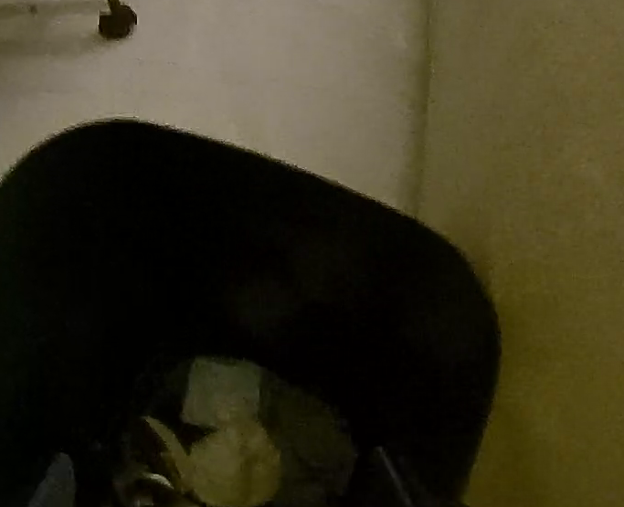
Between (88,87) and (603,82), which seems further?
(88,87)

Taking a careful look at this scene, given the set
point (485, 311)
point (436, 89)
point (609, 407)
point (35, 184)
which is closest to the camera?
point (609, 407)

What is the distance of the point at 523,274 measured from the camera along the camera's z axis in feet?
0.597

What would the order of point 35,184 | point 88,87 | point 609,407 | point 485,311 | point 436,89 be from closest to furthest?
point 609,407
point 485,311
point 35,184
point 436,89
point 88,87

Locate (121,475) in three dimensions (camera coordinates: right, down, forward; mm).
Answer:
(-140, 167, 382)

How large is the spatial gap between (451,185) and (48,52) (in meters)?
0.570

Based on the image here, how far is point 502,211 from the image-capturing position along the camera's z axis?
0.710ft

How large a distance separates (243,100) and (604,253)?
516 mm

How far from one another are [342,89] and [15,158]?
37.4 cm

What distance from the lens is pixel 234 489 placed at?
38.1 cm

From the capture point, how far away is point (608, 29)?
150mm

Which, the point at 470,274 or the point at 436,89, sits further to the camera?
the point at 436,89

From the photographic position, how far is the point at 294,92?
603mm

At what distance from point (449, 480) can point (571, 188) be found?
0.099 meters

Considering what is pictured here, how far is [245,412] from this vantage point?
1.358ft

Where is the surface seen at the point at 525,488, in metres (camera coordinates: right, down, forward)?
(0.060, 0.061, 0.134)

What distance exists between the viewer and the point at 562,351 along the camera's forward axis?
0.142m

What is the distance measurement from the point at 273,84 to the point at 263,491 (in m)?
0.426

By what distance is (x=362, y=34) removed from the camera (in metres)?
0.649

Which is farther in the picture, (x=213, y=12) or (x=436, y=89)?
(x=213, y=12)

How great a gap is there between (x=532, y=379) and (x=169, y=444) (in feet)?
1.029

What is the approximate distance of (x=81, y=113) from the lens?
1.937 feet

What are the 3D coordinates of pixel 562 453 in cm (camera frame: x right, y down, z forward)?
(6.4, 4.7, 12.4)
